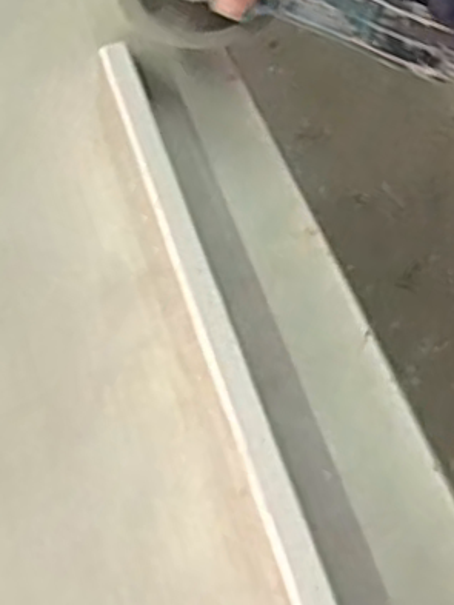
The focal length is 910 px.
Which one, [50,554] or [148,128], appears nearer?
[50,554]

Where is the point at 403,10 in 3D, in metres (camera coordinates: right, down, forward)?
(0.098, -0.162, 0.485)

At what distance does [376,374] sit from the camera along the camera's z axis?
1.617 ft

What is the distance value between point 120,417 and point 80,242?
118mm

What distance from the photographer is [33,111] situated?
606 millimetres

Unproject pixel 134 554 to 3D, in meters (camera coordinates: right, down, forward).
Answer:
(-0.043, 0.120, 0.464)

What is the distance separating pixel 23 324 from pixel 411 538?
24.4 cm

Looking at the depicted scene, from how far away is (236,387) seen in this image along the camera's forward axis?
17.85 inches

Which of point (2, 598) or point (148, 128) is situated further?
point (148, 128)

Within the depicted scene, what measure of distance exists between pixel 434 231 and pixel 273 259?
1.118m

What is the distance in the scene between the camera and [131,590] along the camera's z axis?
0.456m

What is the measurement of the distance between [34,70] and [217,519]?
33.6 centimetres

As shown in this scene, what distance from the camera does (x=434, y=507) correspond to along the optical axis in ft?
1.496

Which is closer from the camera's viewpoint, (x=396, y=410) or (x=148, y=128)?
(x=396, y=410)

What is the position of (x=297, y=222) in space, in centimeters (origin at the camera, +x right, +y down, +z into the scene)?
(4.3, -4.9, 54.8)

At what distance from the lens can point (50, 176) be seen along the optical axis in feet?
1.915

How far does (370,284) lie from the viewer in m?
1.502

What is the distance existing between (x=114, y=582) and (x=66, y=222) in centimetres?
21.5

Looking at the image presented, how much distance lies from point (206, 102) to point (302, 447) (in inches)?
9.60

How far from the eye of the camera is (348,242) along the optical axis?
5.058ft

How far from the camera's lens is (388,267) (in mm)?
1527
